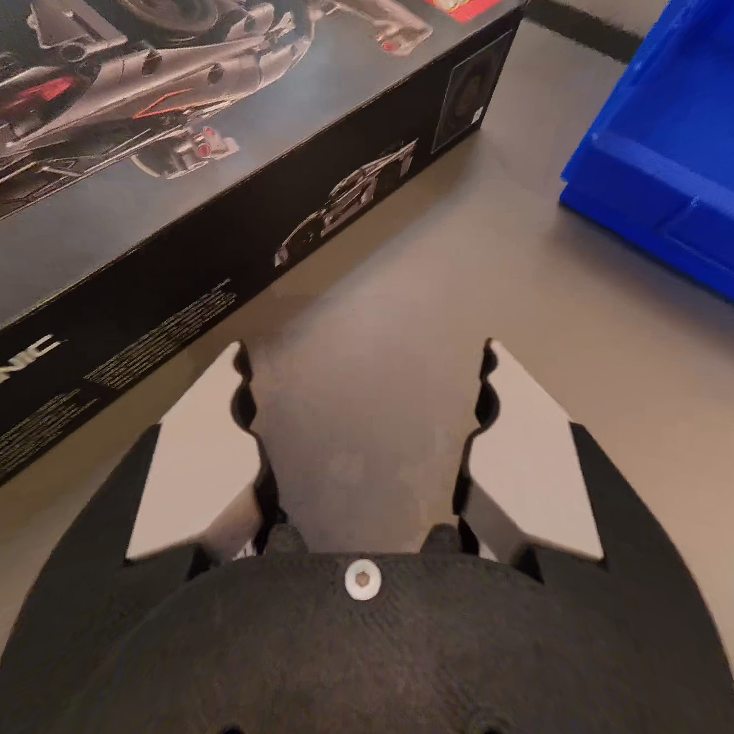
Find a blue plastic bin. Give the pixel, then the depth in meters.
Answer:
(659, 166), 0.159 meters

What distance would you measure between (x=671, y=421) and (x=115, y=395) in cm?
30.1

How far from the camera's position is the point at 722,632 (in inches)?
5.56

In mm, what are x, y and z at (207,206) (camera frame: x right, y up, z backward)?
(-63, 63, -121)

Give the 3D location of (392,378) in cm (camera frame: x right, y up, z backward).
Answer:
(1.4, -0.6, -17.4)

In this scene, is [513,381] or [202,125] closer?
[513,381]

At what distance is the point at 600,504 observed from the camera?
65mm

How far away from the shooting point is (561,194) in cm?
20.9

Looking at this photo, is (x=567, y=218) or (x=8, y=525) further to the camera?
(x=567, y=218)

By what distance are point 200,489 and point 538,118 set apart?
0.330m

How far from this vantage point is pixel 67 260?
10.9 cm

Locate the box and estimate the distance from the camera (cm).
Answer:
(198, 159), 12.6 cm

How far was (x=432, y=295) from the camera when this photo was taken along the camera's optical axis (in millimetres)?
191

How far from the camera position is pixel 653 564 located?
0.056 meters

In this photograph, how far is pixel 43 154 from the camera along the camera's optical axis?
0.124 m

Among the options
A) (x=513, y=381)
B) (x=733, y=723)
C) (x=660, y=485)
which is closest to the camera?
(x=733, y=723)

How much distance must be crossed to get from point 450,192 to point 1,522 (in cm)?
31.0

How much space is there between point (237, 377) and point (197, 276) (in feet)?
0.231

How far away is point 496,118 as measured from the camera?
24.0cm
